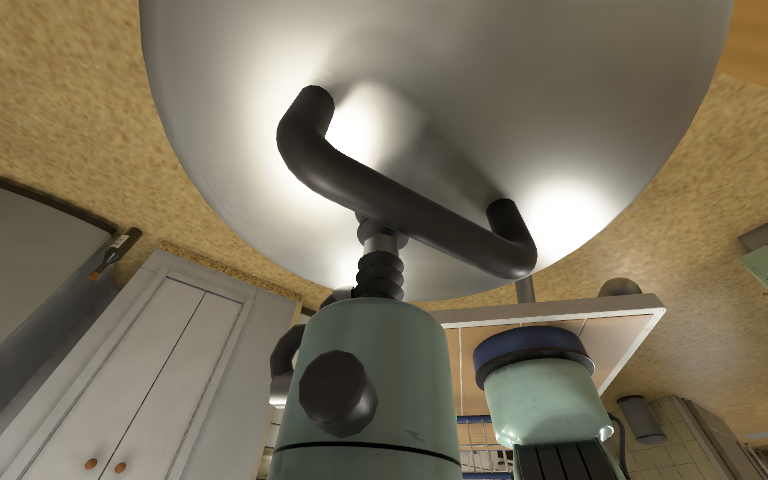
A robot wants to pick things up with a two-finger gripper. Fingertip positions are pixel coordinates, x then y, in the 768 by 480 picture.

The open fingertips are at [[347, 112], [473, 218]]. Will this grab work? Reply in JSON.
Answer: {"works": false, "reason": "too_narrow"}

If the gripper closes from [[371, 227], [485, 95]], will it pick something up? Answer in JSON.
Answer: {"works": true}

